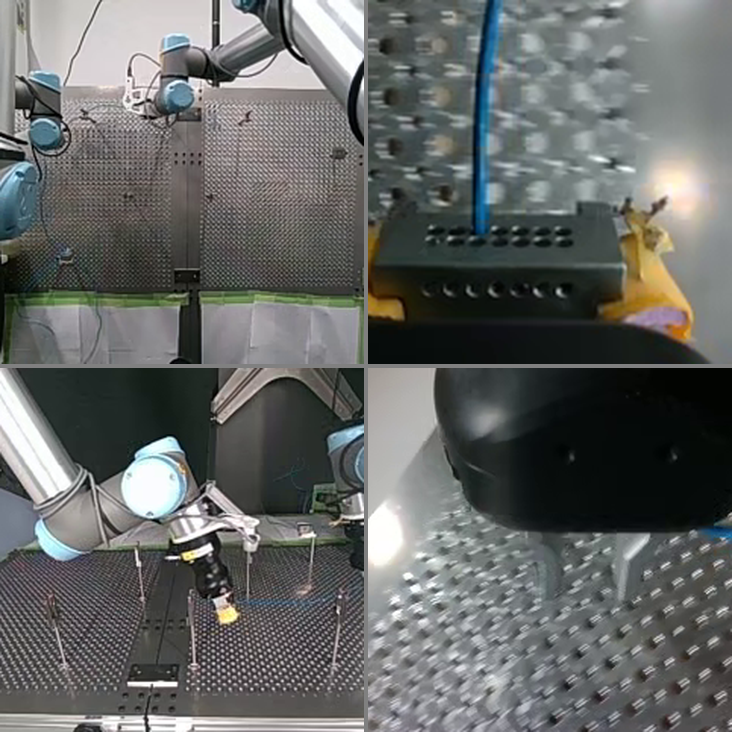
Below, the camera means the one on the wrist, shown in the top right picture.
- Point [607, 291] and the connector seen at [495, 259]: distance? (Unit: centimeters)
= 2.0
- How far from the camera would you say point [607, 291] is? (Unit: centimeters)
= 11.9
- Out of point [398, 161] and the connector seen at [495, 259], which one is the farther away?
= point [398, 161]
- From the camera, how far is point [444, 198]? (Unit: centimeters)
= 28.9
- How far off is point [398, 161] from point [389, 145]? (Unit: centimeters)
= 0.8
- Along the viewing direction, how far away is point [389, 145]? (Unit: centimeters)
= 28.4
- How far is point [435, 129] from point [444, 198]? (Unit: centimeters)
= 2.9
